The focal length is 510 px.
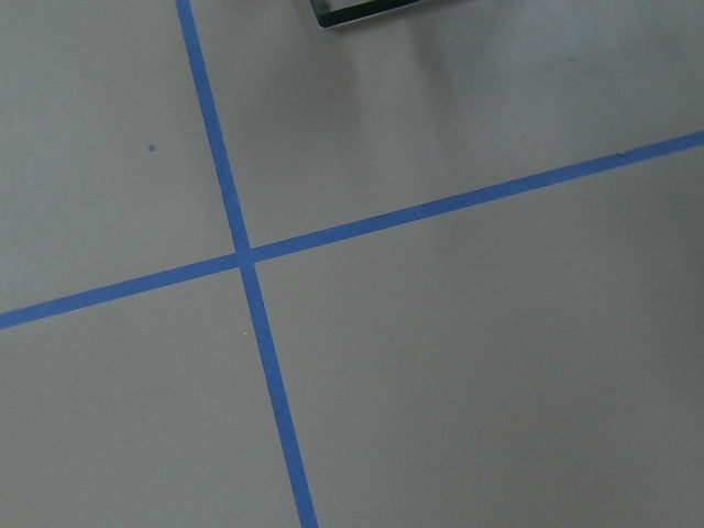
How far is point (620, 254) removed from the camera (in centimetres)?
34.5

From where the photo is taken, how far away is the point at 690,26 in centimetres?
37.5

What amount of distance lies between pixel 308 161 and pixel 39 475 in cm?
26.6

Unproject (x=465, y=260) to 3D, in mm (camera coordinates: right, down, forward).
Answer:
(77, -4, 344)

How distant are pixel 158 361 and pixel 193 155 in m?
0.14

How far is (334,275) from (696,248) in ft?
0.81

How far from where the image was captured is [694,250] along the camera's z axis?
1.135ft

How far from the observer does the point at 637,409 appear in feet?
1.08

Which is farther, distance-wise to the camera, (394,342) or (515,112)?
(515,112)

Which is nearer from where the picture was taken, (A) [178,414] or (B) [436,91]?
(A) [178,414]

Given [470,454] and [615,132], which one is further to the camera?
[615,132]

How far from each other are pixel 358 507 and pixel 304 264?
15.7 centimetres

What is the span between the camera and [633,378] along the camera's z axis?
33.1 centimetres

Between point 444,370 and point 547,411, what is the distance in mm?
70

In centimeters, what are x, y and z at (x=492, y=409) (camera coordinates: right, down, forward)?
(9.0, 9.2, 32.8)

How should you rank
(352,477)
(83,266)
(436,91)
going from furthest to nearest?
1. (436,91)
2. (83,266)
3. (352,477)

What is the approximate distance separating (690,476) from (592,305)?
0.12 m

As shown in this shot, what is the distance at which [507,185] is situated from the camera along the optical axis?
35.3cm

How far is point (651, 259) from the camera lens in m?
0.34

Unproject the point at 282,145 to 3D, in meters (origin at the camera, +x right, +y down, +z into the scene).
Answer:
(-0.049, -0.084, 0.356)

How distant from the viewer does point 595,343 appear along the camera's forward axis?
1.099ft

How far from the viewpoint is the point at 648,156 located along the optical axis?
0.36 metres

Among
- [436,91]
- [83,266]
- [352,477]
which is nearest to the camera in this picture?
[352,477]
